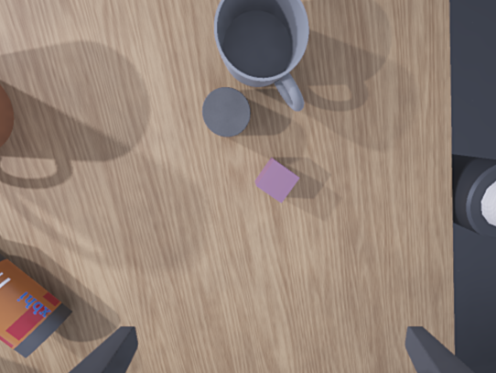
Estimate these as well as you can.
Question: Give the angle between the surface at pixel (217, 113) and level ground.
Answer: 0 deg

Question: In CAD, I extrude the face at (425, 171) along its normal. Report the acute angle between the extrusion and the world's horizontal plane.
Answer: 90 deg

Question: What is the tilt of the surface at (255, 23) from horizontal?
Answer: 0 deg

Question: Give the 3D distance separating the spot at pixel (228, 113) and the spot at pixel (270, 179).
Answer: 8 centimeters

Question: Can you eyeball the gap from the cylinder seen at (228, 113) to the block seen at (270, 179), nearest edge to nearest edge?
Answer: 4 centimeters

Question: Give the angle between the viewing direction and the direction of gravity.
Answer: 10 deg

